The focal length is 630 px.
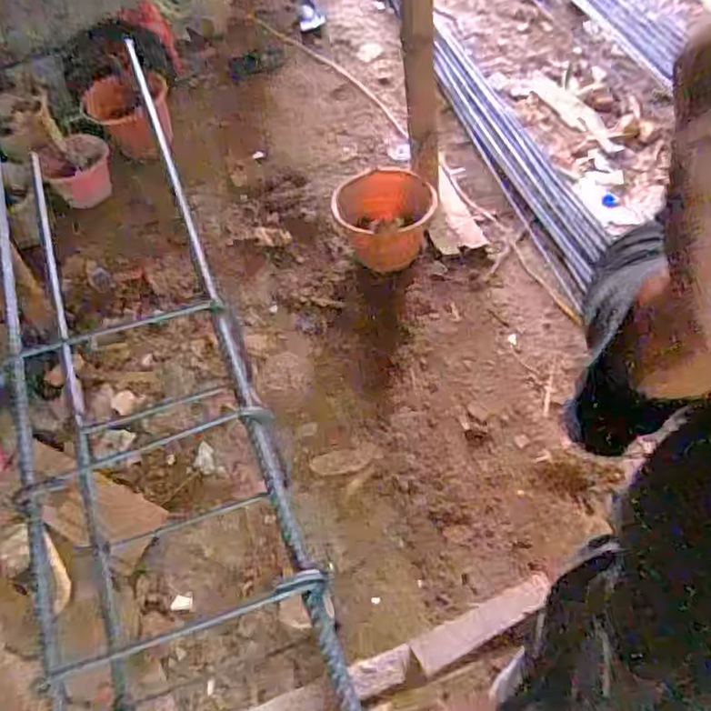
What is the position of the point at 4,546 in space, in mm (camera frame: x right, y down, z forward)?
(-835, 455, 1505)

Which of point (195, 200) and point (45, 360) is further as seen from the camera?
point (195, 200)

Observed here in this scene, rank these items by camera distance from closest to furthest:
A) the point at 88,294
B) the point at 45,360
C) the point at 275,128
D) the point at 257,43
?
the point at 45,360, the point at 88,294, the point at 275,128, the point at 257,43

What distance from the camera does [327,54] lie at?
2330 millimetres

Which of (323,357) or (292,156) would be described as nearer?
(323,357)

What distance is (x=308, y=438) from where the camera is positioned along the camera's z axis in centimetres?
152.9

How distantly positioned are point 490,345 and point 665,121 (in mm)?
1207

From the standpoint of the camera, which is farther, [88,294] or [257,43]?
[257,43]

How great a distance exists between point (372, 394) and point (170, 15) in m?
1.828

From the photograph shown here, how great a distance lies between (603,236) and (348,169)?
32.71 inches

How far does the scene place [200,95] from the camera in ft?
6.752

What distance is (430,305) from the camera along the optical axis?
1707 mm

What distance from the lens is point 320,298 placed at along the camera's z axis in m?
1.775

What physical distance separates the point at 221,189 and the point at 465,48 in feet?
3.631

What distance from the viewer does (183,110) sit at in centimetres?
208.9

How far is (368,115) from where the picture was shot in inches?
85.94

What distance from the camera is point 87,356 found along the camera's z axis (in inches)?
67.15

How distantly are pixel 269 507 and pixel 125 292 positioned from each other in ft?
2.745

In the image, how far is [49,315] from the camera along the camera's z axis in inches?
67.79

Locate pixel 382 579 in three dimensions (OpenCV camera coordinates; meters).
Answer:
(0.057, 0.480, 1.355)

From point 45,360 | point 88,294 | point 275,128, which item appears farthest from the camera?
point 275,128

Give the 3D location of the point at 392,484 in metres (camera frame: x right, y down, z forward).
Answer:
(0.084, 0.295, 1.451)

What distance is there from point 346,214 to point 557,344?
0.659 meters
